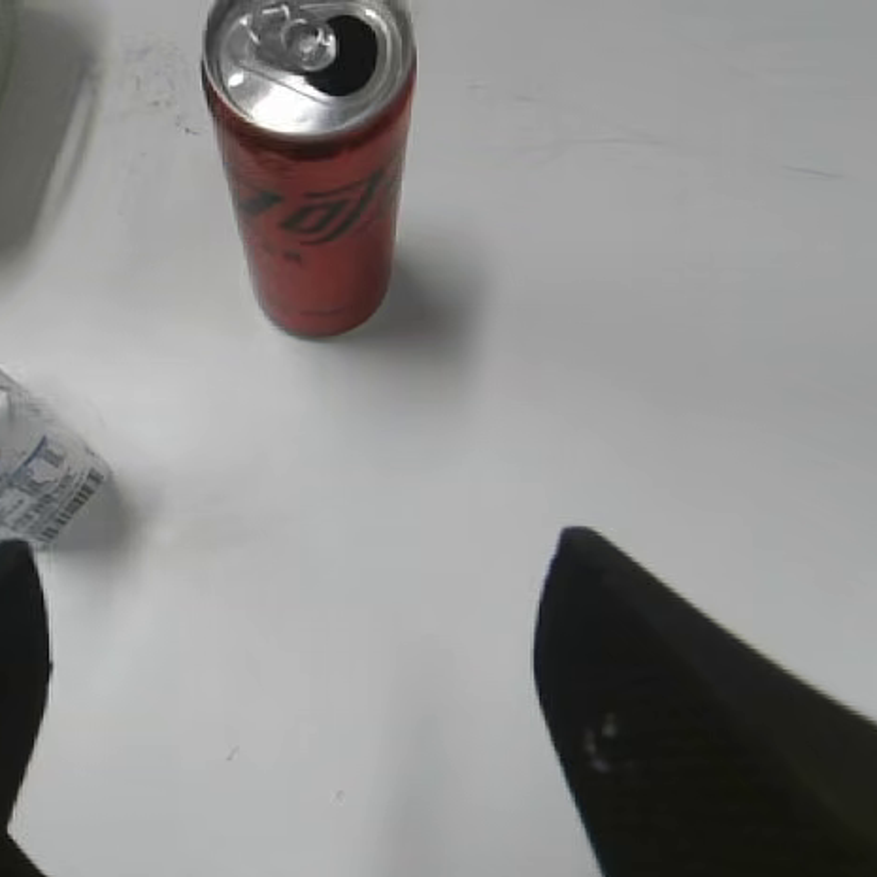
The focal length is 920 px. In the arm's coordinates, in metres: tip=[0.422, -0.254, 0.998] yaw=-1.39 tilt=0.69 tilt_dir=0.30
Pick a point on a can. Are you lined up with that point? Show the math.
Can: pixel (310, 80)
Where the gripper would land if lowered vertically: (343, 641)
Offset right in the image ≈ -0.001 m
Offset up in the image ≈ 0.133 m
Image right, in the arm's axes = (cos(yaw), sin(yaw)) = (cos(-1.39), sin(-1.39)) = (0.180, -0.984)
Image up, in the arm's axes = (-sin(yaw), cos(yaw)) = (0.984, 0.180)
Move = offset right * image right + offset up * image up = -0.001 * (0.180, -0.984) + 0.133 * (0.984, 0.180) = (0.131, 0.025) m
Target = tip + move = (0.422, -0.254) + (0.131, 0.025) = (0.553, -0.229) m
Distance to move = sqrt(0.131^2 + 0.025^2) = 0.133 m
Lined up (within 0.02 m)? 0.133 >= 0.02, so no
